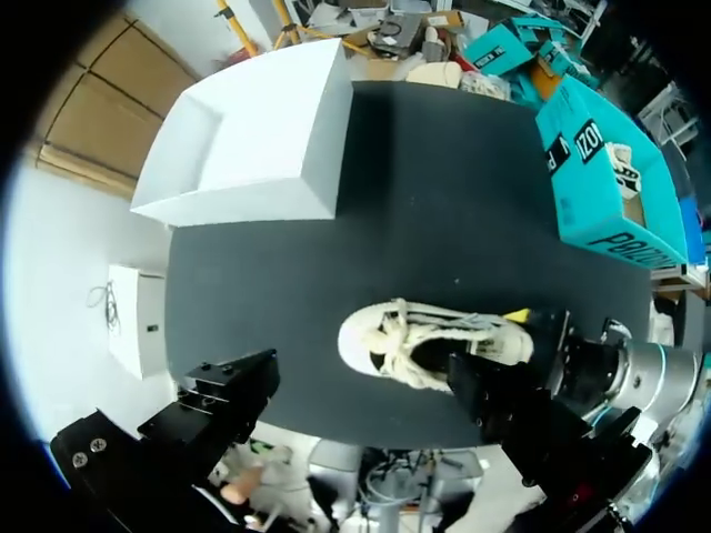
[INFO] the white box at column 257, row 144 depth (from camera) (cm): 38.2
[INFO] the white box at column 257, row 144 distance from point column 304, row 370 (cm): 42.4
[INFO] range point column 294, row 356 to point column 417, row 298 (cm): 20.5
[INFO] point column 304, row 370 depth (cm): 33.4
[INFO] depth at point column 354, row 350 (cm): 27.9
